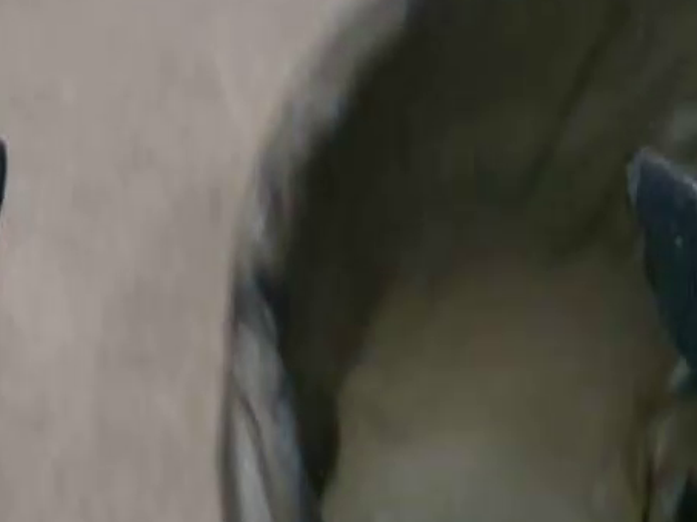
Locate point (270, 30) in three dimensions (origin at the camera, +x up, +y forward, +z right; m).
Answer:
(0.120, 0.514, -0.055)

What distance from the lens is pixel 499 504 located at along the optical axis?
36.6 cm

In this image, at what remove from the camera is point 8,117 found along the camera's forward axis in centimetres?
44.2

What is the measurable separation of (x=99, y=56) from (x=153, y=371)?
0.177m

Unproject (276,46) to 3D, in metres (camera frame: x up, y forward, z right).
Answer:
(0.110, 0.508, -0.050)

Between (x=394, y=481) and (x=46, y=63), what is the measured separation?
29.4cm

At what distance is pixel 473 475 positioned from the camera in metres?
0.367

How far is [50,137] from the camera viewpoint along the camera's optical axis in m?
0.442

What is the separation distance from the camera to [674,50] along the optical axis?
25.0 cm

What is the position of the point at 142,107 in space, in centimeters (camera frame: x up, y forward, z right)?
(7.4, 46.7, -13.2)

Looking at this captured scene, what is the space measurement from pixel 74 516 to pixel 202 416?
7.4 cm

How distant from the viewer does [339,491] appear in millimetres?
359

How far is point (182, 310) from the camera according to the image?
414 mm

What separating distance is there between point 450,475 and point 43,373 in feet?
0.677

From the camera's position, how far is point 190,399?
39.5 centimetres

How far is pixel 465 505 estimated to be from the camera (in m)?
0.364
